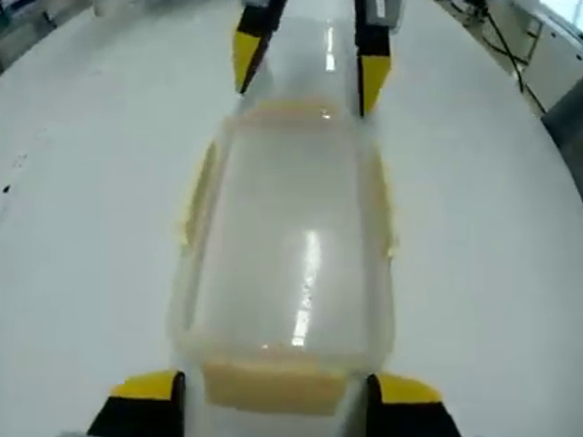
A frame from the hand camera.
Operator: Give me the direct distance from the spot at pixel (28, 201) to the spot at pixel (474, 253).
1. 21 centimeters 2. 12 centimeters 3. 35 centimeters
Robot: 3
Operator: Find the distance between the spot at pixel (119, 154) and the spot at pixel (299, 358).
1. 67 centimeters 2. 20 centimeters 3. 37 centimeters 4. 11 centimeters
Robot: 2
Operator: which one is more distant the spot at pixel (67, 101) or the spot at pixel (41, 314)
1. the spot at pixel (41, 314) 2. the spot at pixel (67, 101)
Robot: 2
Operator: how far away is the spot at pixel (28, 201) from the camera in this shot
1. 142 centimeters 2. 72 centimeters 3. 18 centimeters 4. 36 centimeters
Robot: 3
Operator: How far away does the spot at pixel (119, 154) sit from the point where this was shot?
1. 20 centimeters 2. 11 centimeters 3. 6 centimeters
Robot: 1
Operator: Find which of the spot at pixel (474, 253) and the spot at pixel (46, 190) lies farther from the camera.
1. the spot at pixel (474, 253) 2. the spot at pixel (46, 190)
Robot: 2
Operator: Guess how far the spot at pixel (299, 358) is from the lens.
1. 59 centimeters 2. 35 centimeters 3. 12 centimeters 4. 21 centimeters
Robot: 3
